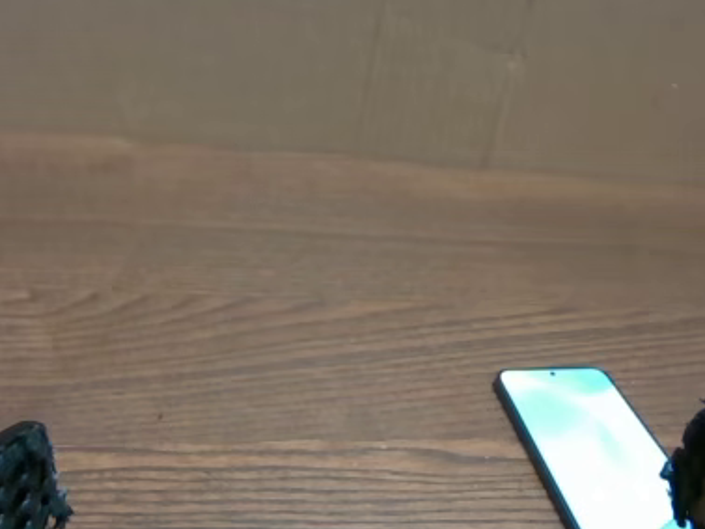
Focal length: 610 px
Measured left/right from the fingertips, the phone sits thirteen centimetres right.
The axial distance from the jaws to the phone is seventeen centimetres.
